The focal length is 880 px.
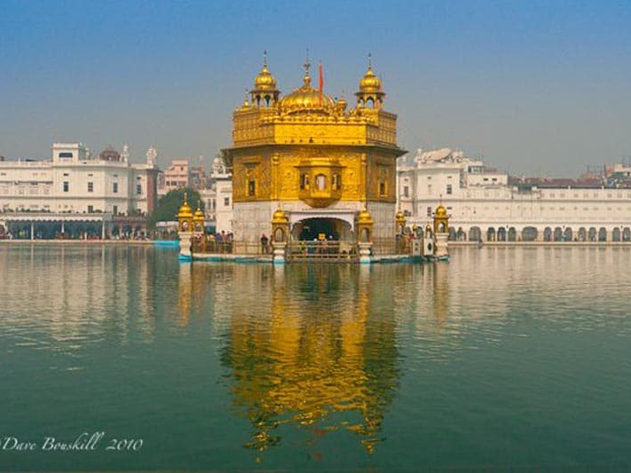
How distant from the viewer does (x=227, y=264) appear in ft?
147

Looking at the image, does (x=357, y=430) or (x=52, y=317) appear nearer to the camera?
(x=357, y=430)

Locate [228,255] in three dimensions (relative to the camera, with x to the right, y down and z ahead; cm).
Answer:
(-467, 100, 4722)

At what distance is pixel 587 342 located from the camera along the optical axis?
17319mm

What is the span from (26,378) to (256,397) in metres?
3.88

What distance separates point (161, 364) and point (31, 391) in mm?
2566

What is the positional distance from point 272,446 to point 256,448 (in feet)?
0.61

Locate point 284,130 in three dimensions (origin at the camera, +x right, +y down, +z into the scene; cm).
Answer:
(-172, -590, 4862)

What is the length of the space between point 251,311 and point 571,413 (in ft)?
37.8

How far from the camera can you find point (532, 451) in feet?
32.4

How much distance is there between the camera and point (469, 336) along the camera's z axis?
17834mm

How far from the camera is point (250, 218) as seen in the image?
50.3 metres

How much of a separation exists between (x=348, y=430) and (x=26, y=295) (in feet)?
62.2

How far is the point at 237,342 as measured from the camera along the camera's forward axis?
16.9 metres

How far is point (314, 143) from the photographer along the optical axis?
48286 millimetres

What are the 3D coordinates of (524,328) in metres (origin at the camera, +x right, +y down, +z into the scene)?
(4.59, 2.03, 19.27)

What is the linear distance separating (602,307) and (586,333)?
5.73 metres

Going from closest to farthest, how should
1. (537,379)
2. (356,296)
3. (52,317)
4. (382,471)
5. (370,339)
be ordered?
1. (382,471)
2. (537,379)
3. (370,339)
4. (52,317)
5. (356,296)

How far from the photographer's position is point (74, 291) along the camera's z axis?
2837cm

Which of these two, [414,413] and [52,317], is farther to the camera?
[52,317]

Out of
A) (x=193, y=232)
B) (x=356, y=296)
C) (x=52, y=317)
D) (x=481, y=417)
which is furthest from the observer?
(x=193, y=232)

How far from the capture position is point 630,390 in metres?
12.9

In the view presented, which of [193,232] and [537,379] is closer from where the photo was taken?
[537,379]
